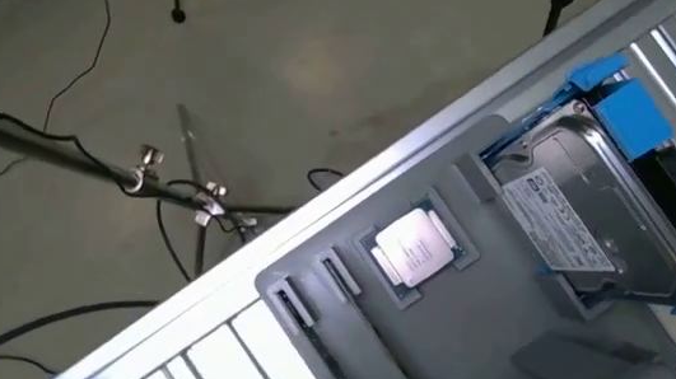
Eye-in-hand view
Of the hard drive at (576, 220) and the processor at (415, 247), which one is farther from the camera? The processor
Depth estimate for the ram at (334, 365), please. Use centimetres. 33.2 cm
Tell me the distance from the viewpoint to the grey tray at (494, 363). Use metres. 0.337 m
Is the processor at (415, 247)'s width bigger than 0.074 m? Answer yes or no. No
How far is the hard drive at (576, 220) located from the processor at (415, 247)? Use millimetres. 105 mm
